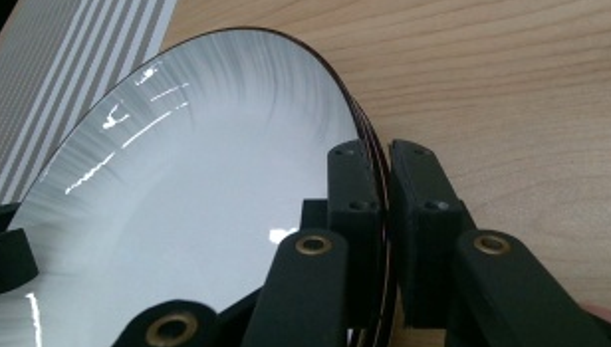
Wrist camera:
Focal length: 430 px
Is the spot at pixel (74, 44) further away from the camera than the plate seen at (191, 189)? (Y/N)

Y

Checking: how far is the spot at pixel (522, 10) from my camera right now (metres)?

0.153 m

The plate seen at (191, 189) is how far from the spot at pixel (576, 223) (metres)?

0.147 m

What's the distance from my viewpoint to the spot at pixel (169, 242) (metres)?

0.190 m

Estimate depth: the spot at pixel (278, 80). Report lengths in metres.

0.165 m

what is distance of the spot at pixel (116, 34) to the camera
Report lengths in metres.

0.340 m

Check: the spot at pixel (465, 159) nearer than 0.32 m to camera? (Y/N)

Y

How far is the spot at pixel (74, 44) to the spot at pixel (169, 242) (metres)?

0.271 m

